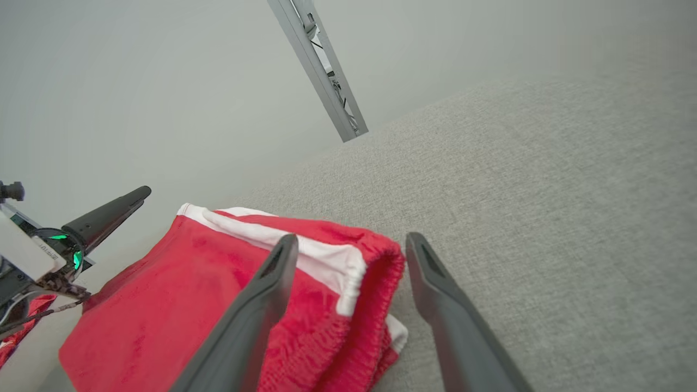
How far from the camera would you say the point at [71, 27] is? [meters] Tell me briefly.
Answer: Depth: 0.488 metres.
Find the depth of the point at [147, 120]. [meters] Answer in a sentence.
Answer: The depth is 0.606 metres.
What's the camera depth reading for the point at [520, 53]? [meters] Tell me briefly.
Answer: Looks like 0.522 metres.
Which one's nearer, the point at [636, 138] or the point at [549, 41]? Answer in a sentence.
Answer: That would be the point at [636, 138].
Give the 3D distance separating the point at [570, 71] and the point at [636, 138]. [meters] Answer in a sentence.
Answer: The distance is about 0.126 metres.
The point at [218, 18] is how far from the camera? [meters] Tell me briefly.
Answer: Approximately 0.490 metres.
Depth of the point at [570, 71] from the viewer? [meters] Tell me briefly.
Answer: About 0.233 metres.
